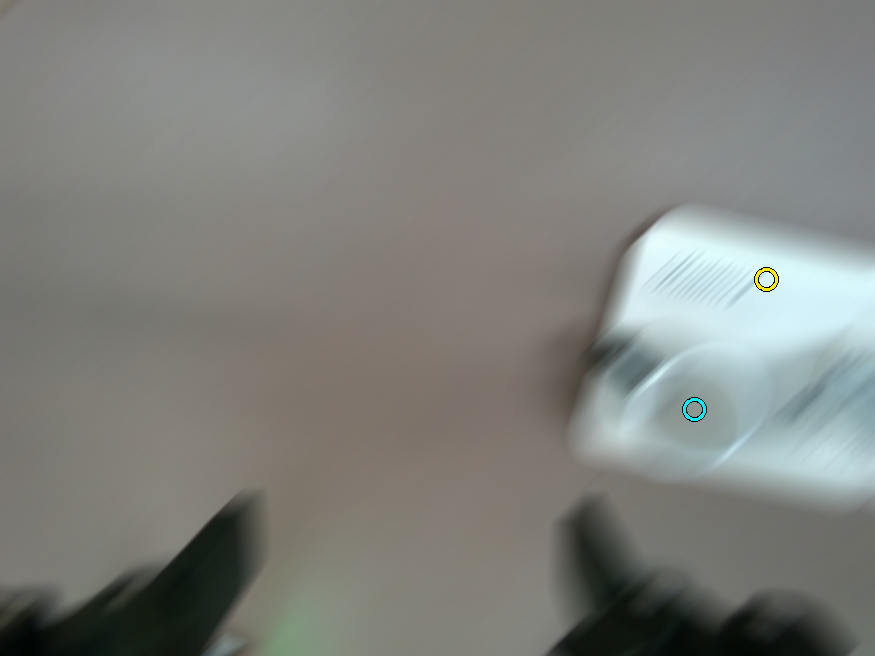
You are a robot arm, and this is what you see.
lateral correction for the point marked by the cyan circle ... Right.
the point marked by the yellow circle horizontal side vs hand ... Right.
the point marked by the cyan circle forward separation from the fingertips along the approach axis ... 12.3 in.
